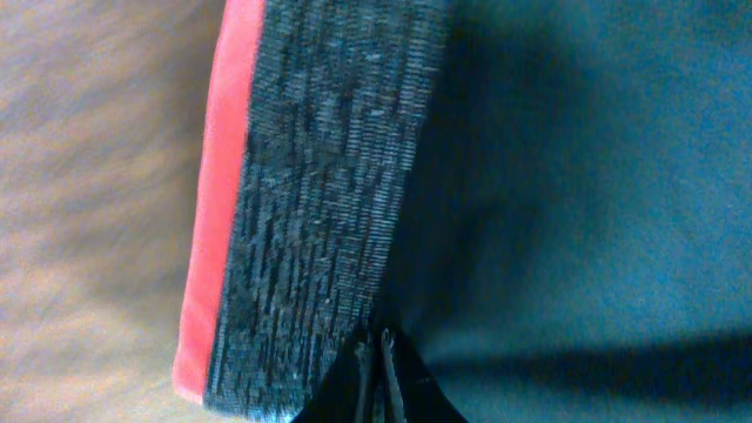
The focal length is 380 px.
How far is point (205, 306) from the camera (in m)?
0.093
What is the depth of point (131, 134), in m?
0.091
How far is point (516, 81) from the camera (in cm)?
8.6
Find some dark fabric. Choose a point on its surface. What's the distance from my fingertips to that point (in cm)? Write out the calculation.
Where the fingertips would meet: pixel (374, 347), depth ≈ 9.5 cm
Dark fabric: pixel (350, 52), depth ≈ 8.2 cm
Ahead = object depth − fingertip depth = 8.2 − 9.5 = -1.3 cm
Right of the fingertips ≈ -0.5 cm
Down from the fingertips ≈ -6.8 cm
Distance = √(ahead² + right² + down²) = √((-1.3)² + (-0.5)² + (-6.8)²) = 6.9 cm
